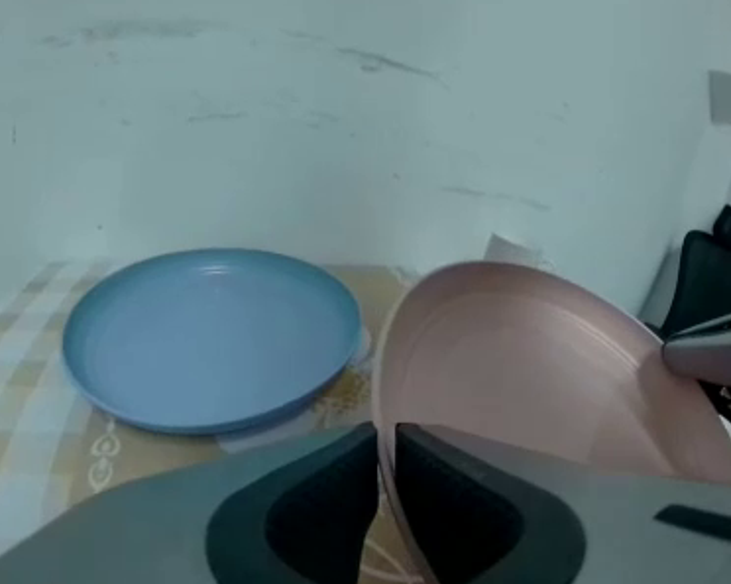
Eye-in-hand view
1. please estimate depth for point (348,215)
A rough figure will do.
Estimated at 40 centimeters.
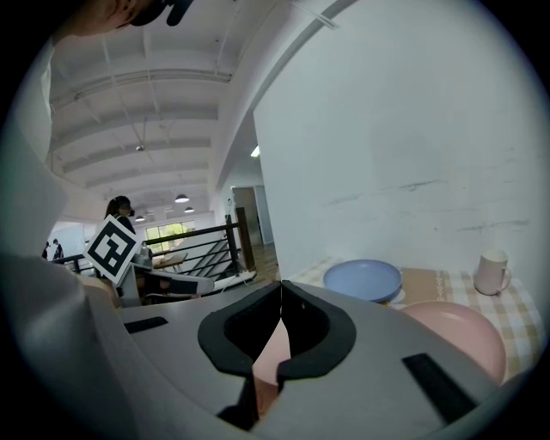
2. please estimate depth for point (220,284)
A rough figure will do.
Estimated at 200 centimeters.
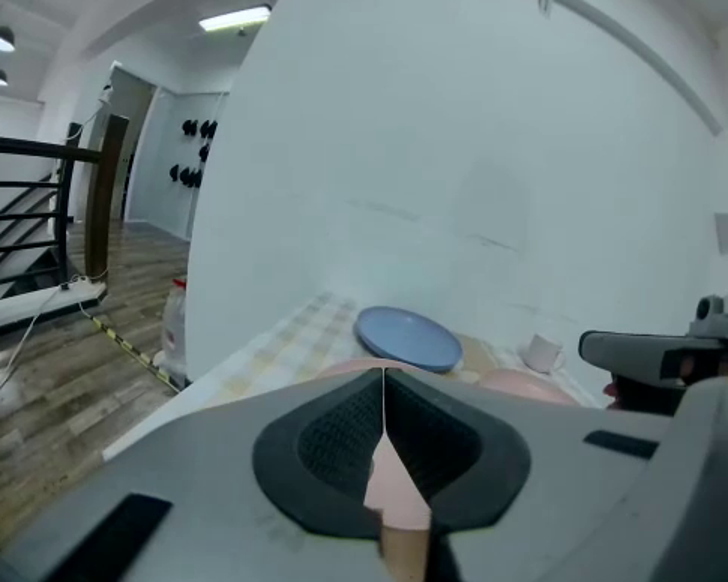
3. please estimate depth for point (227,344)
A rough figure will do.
Estimated at 80 centimeters.
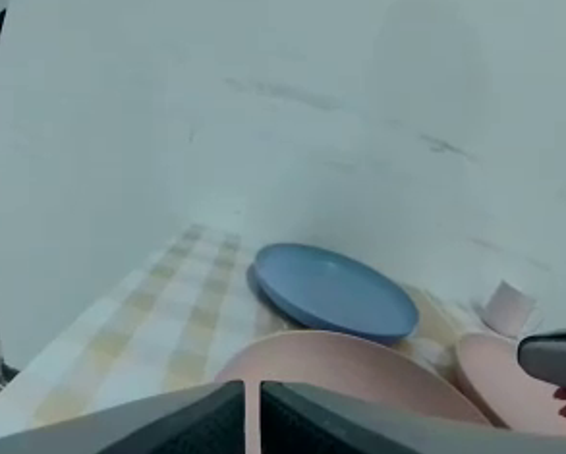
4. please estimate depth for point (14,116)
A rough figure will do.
Estimated at 47 centimeters.
